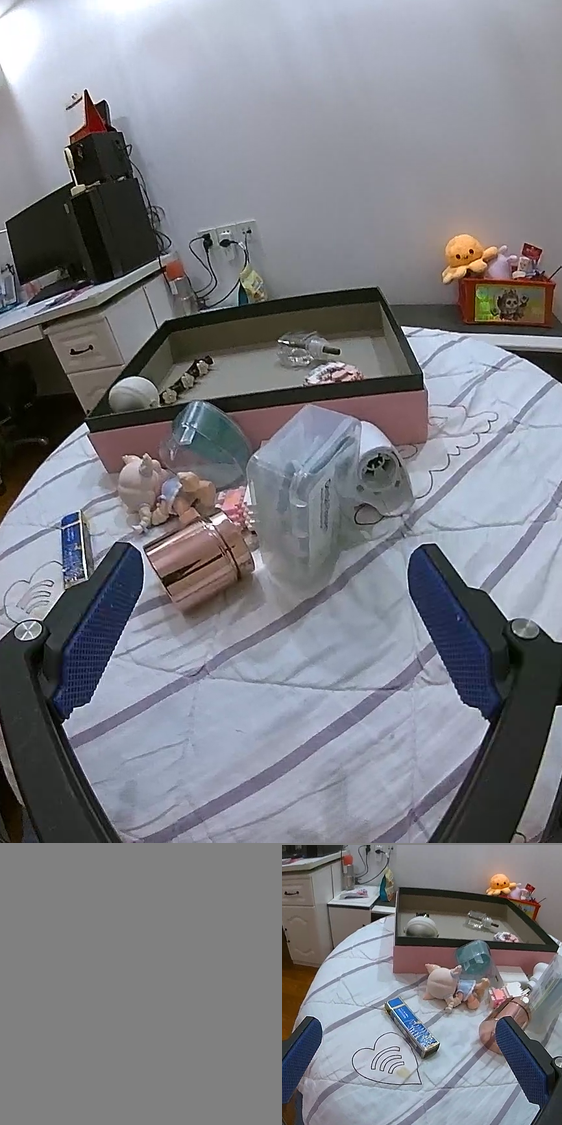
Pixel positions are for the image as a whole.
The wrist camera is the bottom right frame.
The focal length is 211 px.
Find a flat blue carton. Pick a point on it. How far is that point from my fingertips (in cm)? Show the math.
Where the fingertips would meet: at (406, 1012), depth ≈ 13.1 cm
Flat blue carton: at (412, 1027), depth ≈ 21.1 cm
Ahead = object depth - fingertip depth = 21.1 - 13.1 = 8.0 cm
Right of the fingertips ≈ 0.6 cm
Down from the fingertips ≈ 3.8 cm
Distance = √(ahead² + right² + down²) = √(8.0² + 0.6² + 3.8²) = 8.9 cm
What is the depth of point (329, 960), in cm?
32.0
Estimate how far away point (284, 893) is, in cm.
107.4
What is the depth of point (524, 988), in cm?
28.0
